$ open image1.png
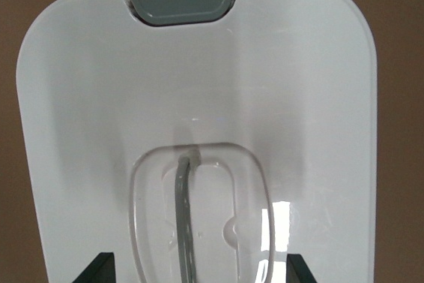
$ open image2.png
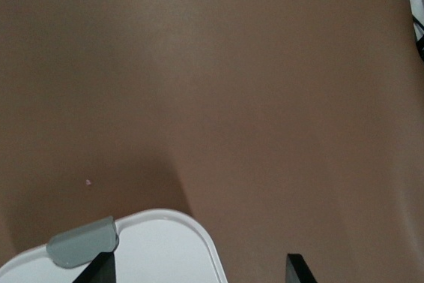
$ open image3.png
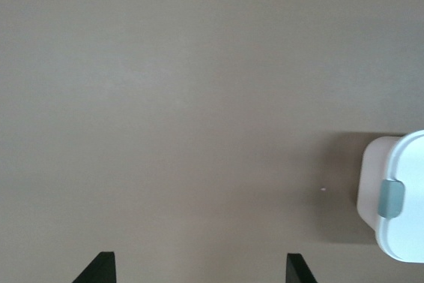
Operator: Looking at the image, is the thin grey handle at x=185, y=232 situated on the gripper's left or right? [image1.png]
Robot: I'd say left.
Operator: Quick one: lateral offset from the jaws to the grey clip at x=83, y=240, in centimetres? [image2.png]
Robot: Roughly 11.7 centimetres left for the grey clip at x=83, y=240.
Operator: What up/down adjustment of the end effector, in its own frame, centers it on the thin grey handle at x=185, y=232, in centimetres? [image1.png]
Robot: Approximately 1.3 centimetres up.
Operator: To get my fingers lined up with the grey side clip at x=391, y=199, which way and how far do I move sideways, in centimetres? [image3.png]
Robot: Just about 30.0 centimetres right.
